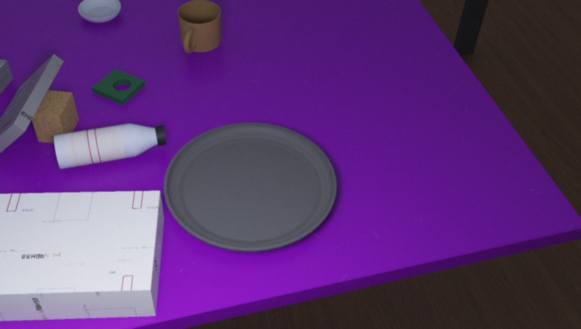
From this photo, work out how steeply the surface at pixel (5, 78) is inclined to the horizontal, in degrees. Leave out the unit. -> 90
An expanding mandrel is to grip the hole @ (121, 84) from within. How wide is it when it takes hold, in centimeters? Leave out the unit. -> 3
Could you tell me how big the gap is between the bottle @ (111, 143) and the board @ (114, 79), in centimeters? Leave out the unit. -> 9
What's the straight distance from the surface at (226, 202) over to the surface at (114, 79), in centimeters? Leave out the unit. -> 32
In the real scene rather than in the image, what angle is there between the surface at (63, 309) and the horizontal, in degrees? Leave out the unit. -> 90
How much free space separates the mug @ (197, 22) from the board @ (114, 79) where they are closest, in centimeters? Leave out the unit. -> 9
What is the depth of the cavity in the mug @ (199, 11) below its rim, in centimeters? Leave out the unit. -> 5
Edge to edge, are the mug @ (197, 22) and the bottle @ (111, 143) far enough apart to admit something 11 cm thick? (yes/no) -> Yes.
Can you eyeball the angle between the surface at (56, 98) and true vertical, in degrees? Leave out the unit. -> 90
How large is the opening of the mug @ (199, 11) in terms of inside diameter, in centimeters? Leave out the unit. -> 7
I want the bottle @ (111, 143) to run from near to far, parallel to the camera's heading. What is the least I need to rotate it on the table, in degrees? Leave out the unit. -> 72
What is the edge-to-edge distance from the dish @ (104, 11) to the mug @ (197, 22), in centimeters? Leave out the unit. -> 13
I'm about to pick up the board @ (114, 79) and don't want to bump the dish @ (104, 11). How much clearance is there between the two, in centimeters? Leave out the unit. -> 14
